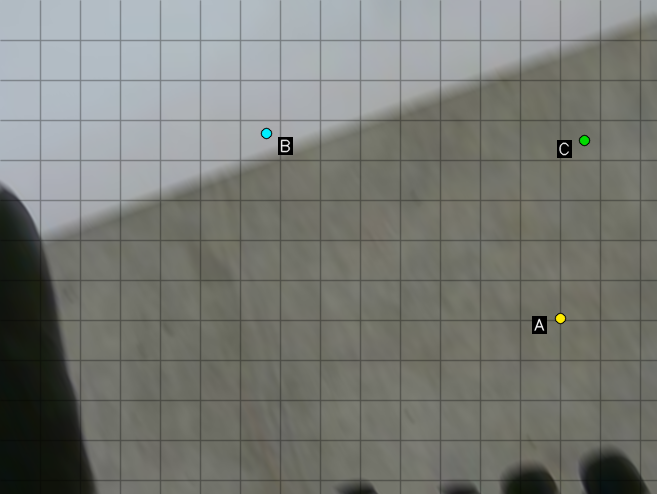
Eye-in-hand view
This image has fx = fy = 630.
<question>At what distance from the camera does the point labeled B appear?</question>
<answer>That's 0.668 metres.</answer>
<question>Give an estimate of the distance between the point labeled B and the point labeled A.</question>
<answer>They're about 0.354 metres apart.</answer>
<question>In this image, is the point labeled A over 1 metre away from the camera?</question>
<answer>No</answer>
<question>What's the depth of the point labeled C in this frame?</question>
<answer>I'd estimate 0.648 metres.</answer>
